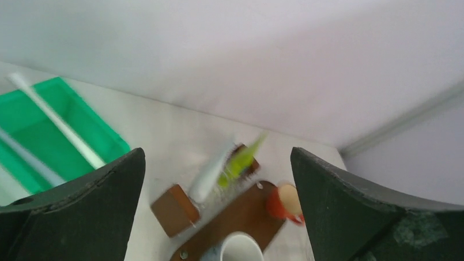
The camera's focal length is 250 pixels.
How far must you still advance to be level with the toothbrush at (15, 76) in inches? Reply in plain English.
I'd say 6.1 in.

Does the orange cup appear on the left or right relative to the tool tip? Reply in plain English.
The answer is right.

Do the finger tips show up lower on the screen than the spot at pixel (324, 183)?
No.

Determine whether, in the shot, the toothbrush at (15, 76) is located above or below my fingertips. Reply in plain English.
In the shot, the toothbrush at (15, 76) is above the fingertips.

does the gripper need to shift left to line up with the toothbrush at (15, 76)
yes

